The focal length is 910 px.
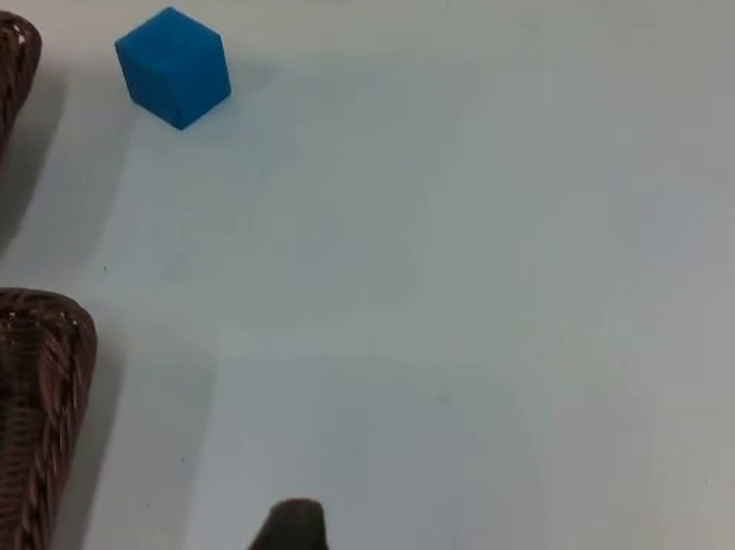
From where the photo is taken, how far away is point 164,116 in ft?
2.031

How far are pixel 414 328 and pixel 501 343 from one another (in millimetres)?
49

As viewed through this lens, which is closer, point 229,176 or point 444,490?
point 444,490

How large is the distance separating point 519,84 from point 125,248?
0.945 feet

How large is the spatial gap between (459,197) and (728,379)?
191 mm

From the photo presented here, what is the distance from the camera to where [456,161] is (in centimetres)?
59.5

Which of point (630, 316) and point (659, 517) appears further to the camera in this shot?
point (630, 316)

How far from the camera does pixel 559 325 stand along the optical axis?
514 millimetres

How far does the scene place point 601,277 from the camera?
534 millimetres

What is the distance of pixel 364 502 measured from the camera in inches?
17.78

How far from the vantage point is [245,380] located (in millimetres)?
497

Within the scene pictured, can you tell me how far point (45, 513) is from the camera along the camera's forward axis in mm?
390

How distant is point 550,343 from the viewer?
1.662 feet

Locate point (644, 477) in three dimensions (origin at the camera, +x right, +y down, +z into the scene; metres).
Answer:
(0.138, 0.101, 0.456)

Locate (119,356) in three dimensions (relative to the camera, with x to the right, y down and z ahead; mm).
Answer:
(-138, 46, 509)

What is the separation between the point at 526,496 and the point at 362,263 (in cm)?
17.0

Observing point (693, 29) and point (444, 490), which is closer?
point (444, 490)

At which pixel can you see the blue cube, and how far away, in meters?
[173,65], 0.583 meters
